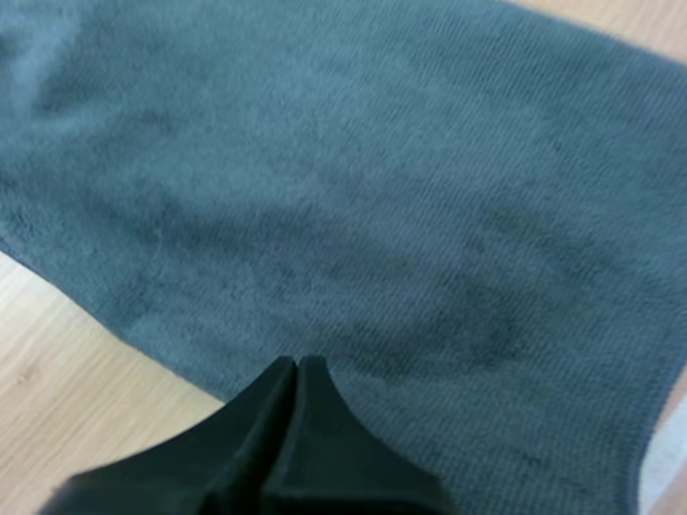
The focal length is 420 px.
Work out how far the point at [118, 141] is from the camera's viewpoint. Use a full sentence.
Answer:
The distance from the camera to the point at [118, 141] is 18.6 centimetres.
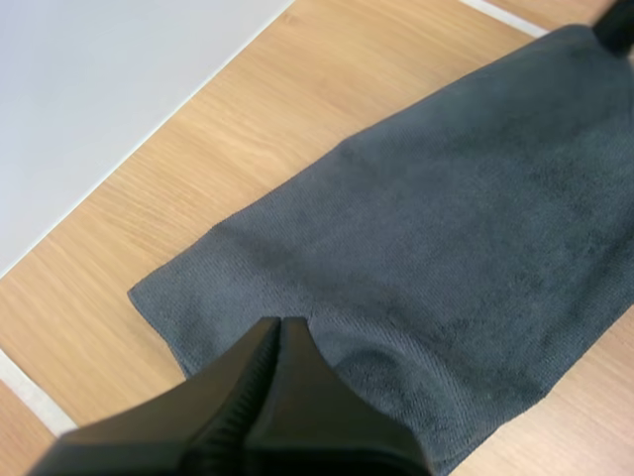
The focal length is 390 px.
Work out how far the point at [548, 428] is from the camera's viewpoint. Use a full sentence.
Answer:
The distance from the camera to the point at [548, 428] is 22.4 centimetres.
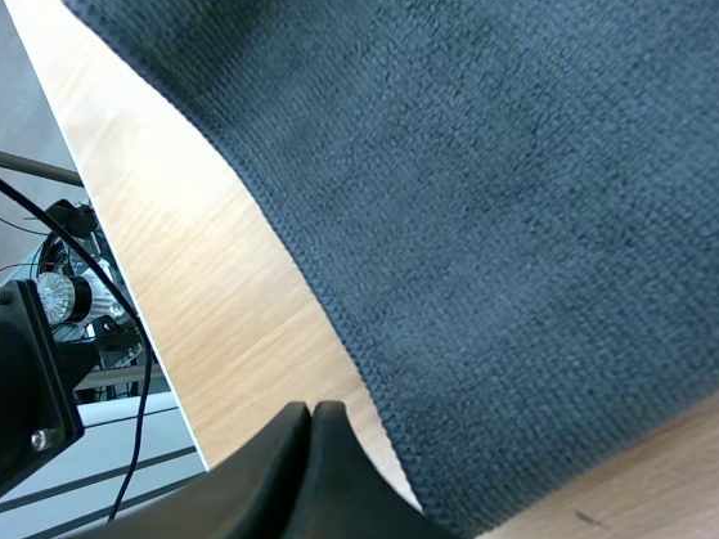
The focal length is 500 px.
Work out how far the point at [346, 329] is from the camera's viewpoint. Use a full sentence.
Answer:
The distance from the camera to the point at [346, 329] is 13.0 centimetres.
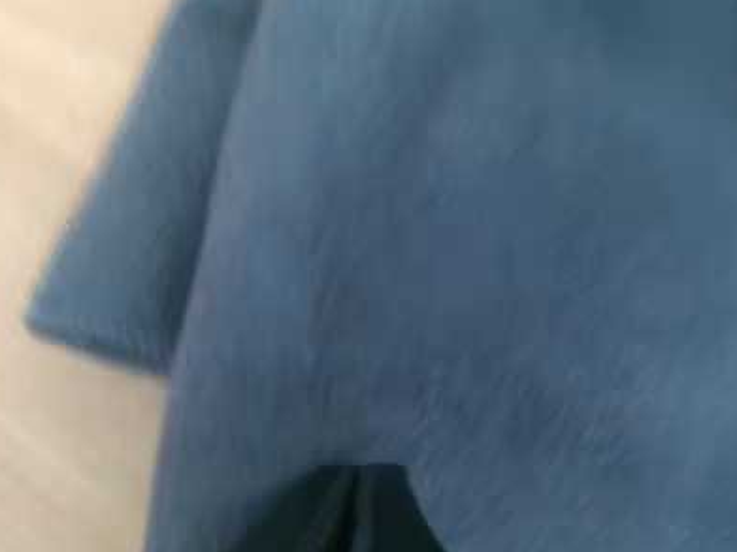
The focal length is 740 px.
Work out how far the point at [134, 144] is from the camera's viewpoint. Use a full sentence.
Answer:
The distance from the camera to the point at [134, 144] is 18.5 centimetres.
